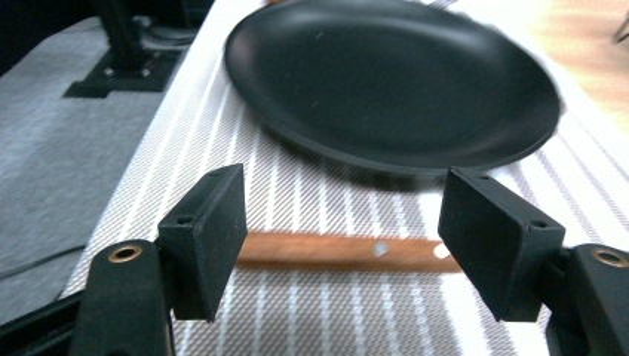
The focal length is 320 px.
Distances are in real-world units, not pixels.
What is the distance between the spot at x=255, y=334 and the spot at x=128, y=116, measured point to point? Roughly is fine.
47 inches

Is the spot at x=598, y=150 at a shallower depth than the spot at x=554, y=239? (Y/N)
N

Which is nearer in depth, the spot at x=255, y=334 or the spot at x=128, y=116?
the spot at x=255, y=334

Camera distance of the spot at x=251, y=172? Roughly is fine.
7 inches

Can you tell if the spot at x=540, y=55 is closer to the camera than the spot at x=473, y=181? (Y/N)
N

